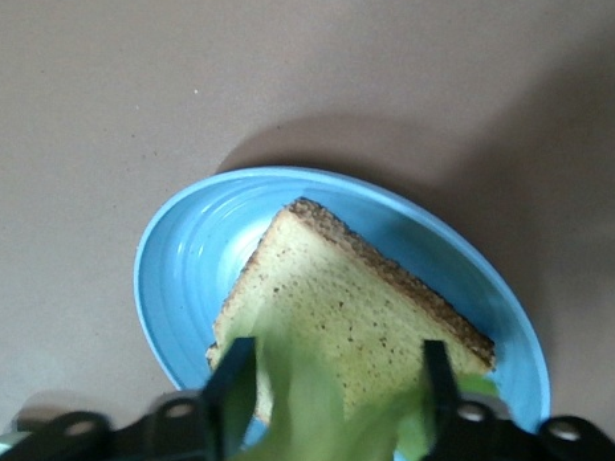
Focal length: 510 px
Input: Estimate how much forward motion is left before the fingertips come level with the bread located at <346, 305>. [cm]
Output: 4.9 centimetres
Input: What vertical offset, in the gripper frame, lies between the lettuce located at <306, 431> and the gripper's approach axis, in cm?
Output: 1.4 centimetres down
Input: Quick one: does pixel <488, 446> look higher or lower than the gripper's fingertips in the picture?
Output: lower
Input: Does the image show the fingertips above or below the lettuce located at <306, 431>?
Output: above
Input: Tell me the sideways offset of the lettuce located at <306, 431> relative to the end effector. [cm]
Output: 1.0 centimetres left
